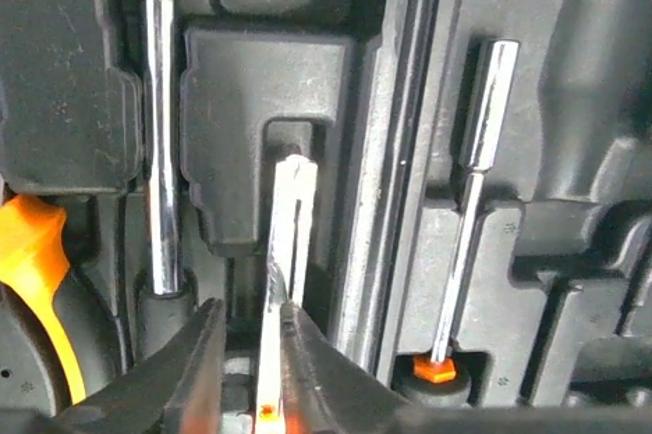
**Could the gripper sweep through the whole right half of the photo and hit the metal shaft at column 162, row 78?**
No

**Starting at the middle of the photo, does the path to the metal shaft head away from or towards the right border?**
Away from

